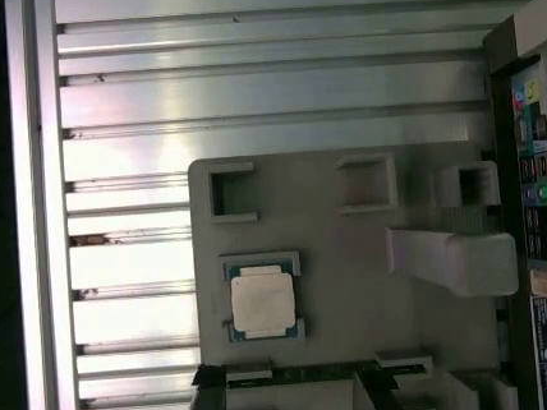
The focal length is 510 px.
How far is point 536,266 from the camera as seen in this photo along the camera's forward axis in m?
0.354

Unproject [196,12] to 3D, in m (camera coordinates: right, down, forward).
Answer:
(-0.058, -0.145, 0.373)

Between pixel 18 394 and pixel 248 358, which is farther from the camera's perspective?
pixel 18 394

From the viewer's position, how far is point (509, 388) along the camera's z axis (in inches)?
13.33

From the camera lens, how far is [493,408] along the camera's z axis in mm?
350

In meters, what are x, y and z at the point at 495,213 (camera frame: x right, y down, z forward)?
(0.165, 0.007, 0.380)

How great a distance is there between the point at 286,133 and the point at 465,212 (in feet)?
0.474

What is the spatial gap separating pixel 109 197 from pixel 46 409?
0.522ft

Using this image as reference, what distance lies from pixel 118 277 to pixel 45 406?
0.106 m

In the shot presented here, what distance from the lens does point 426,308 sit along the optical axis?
1.224ft

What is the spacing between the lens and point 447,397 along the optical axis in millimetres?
366

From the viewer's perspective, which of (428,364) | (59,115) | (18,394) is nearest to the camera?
(428,364)

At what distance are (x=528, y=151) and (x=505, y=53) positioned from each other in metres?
0.069

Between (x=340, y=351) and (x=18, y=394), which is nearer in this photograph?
(x=340, y=351)

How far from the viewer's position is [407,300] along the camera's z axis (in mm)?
372

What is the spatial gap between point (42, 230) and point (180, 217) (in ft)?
0.337

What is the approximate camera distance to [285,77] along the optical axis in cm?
37.6

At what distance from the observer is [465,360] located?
374 mm

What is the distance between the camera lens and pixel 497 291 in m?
0.234

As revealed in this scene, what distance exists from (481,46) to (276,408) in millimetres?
309

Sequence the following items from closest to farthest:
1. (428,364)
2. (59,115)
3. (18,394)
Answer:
(428,364) → (59,115) → (18,394)

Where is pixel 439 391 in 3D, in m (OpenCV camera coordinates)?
(0.120, 0.135, 0.371)

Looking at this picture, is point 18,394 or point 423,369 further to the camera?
point 18,394
